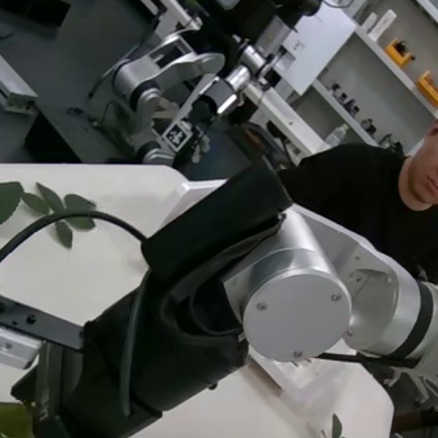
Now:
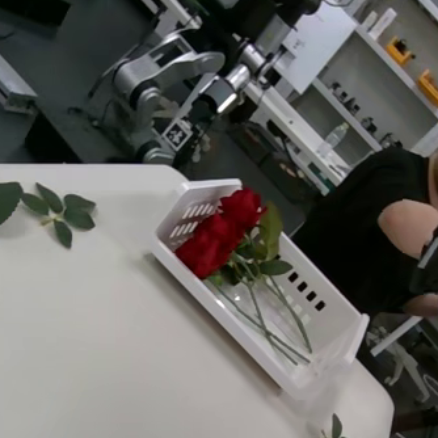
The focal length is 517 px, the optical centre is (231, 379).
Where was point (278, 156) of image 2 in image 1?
[278, 157]
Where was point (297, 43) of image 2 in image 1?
[296, 45]
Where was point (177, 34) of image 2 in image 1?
[177, 35]
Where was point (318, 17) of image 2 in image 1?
[317, 18]
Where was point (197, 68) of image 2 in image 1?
[197, 69]
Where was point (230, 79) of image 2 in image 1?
[230, 80]
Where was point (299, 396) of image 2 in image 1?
[299, 396]
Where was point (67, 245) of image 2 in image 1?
[68, 246]
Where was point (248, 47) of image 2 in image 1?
[248, 48]
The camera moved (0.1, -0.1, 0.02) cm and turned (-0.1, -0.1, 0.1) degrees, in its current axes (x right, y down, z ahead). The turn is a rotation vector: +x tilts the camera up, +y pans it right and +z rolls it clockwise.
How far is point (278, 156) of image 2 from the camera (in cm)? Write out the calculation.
In image 1: (278, 157)
Lens distortion: small
Corrected for the turn = (278, 157) rotated by (0.1, 0.1, -0.1) degrees = (279, 156)
Parallax in x = 279 - 278 = 1 px, too small to triangulate
Depth by eye ~ 505.6 cm
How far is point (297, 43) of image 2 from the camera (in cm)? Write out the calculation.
In image 1: (296, 45)
Lens distortion: too large to triangulate
Depth by eye ~ 265.3 cm
